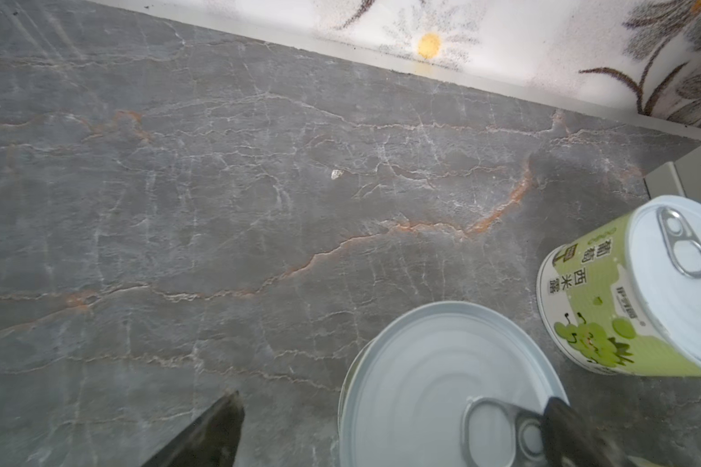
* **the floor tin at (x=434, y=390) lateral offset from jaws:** 1.5 centimetres to the right
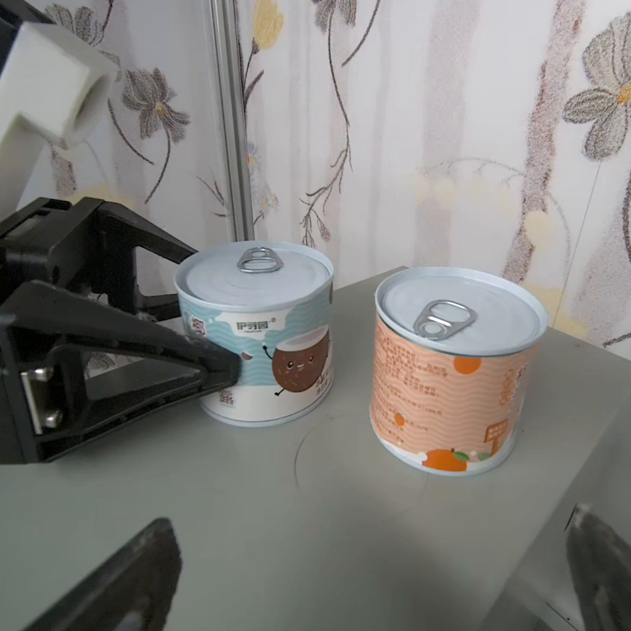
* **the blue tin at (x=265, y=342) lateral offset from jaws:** 4.5 centimetres to the left
